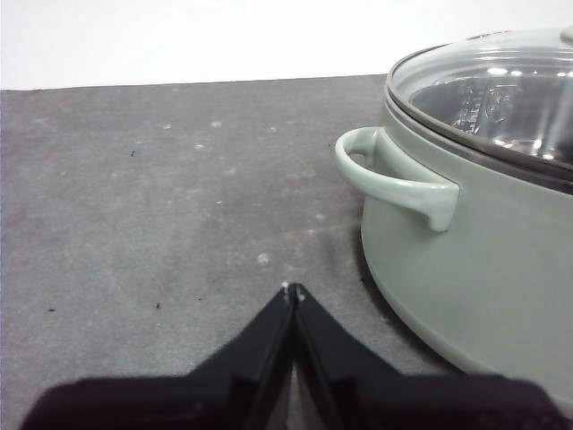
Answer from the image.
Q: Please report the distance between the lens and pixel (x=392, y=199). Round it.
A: 18 cm.
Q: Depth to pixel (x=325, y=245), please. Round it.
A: 34 cm.
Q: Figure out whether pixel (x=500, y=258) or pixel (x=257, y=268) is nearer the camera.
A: Pixel (x=500, y=258).
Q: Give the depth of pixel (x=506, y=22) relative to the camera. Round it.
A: 73 cm.
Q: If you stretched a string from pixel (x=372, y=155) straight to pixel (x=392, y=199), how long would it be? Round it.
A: 6 cm.
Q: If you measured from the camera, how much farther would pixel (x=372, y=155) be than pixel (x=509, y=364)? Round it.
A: 4 cm.
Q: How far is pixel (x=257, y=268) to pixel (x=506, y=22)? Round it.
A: 70 cm.
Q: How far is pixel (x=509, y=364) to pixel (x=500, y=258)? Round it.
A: 6 cm.
